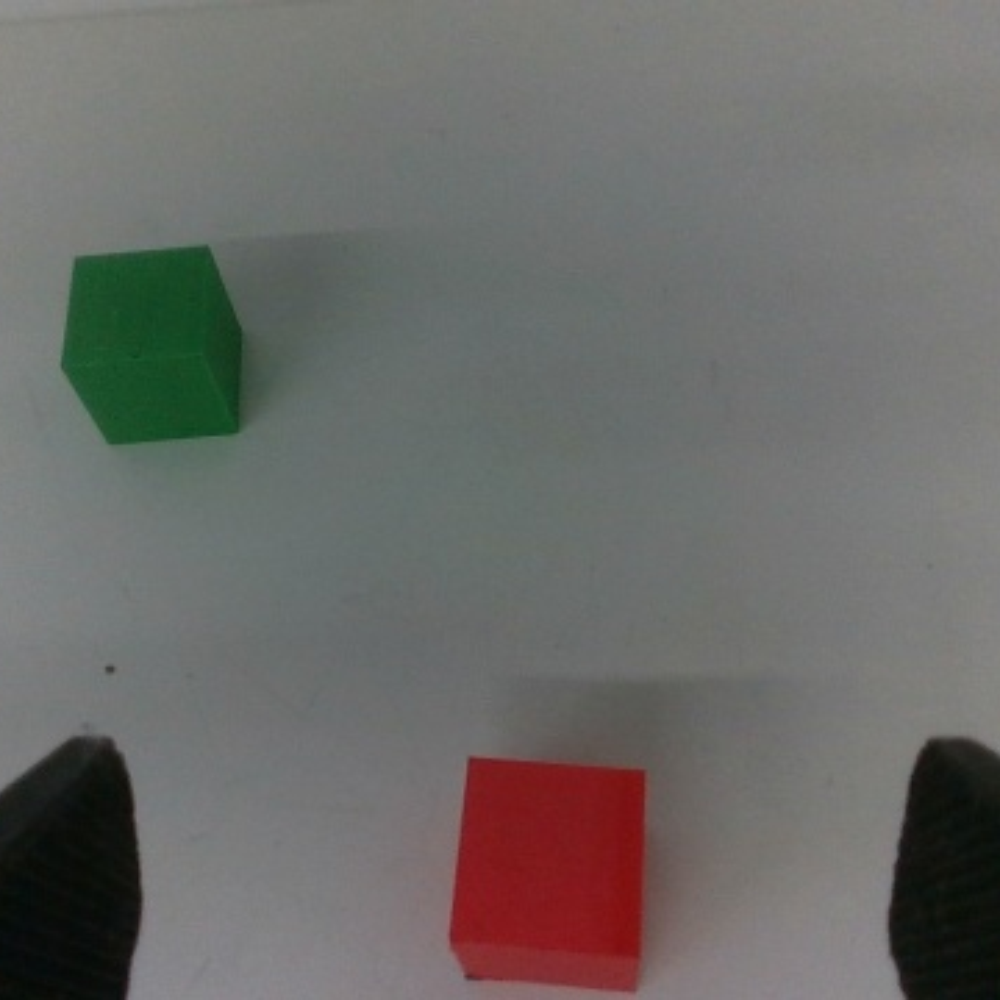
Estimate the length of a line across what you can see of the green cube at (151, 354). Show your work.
True size ≈ 6.7 cm
Edge pixels: (143, 254), (158, 437)
Size in the image = √((158 − 143)² + (437 − 254)²) = 184 px
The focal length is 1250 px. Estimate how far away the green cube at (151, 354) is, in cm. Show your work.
Distance from the camera = focal length × true size ÷ size in the image = 1250 × 6.7 ÷ 184 = 45.5 cm
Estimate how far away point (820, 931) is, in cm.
36.3
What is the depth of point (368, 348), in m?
0.490
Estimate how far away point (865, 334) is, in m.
0.471
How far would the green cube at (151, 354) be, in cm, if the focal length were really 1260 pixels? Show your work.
Distance from the camera = focal length × true size ÷ size in the image = 1260 × 6.7 ÷ 184 = 45.9 cm
